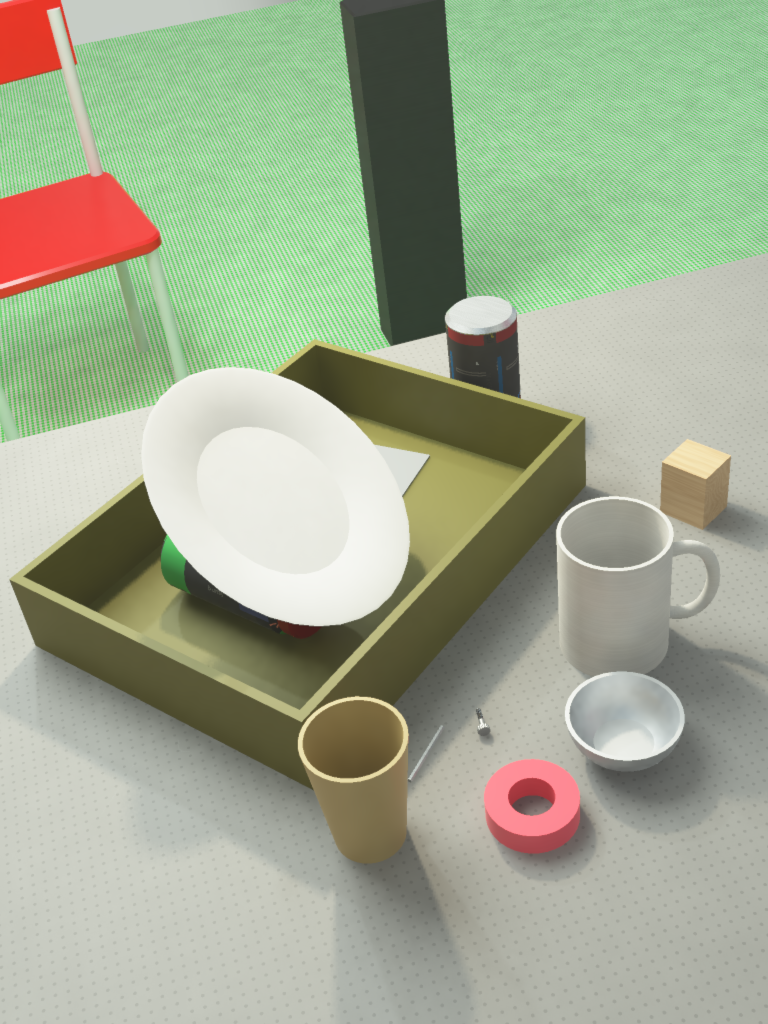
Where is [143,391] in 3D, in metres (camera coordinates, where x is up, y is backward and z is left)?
(0.282, -2.944, 0.563)

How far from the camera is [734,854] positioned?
0.82 meters

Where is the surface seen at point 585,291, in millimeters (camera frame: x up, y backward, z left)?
(541, -3082, -494)

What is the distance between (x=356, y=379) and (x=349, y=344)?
1804 mm

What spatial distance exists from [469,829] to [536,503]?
0.31 meters

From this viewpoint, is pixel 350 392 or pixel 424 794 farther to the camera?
pixel 350 392

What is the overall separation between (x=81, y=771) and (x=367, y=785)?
0.875 feet

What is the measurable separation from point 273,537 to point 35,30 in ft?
6.59

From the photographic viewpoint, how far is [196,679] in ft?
2.98

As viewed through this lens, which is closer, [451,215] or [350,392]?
[350,392]

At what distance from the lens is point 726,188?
3.43m

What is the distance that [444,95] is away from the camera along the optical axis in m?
2.62

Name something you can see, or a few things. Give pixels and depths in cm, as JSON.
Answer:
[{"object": "plate", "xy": [275, 496], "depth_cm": 99.7}]

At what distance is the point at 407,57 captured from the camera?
8.369 feet

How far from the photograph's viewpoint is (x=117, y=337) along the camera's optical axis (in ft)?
10.35

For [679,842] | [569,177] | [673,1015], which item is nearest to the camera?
[673,1015]

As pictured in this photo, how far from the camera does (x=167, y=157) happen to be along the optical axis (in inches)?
158.37

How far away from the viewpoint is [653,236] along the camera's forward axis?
3.26 m
